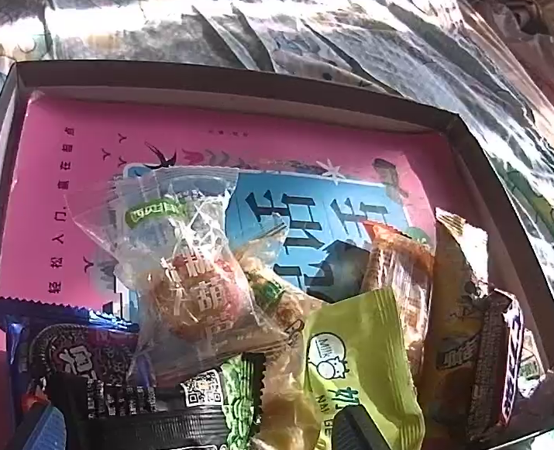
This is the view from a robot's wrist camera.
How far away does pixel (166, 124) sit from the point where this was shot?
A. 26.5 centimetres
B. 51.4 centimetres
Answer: A. 26.5 centimetres
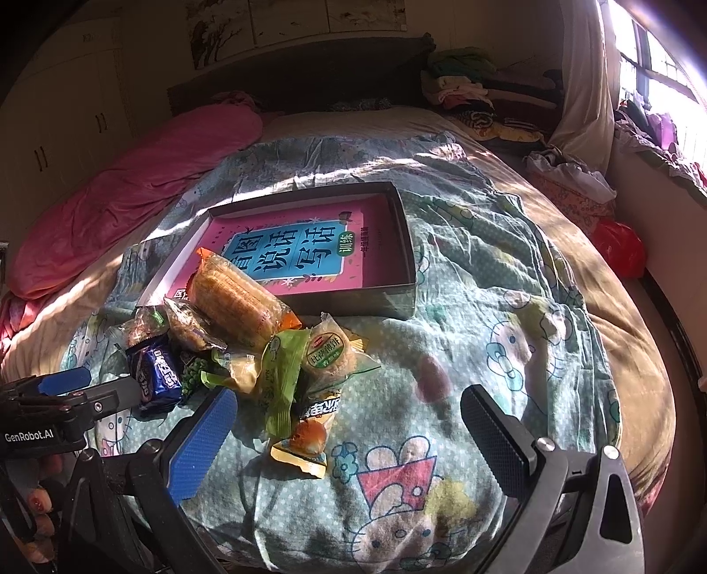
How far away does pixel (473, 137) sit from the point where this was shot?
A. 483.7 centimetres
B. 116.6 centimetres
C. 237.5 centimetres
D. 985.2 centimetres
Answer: B. 116.6 centimetres
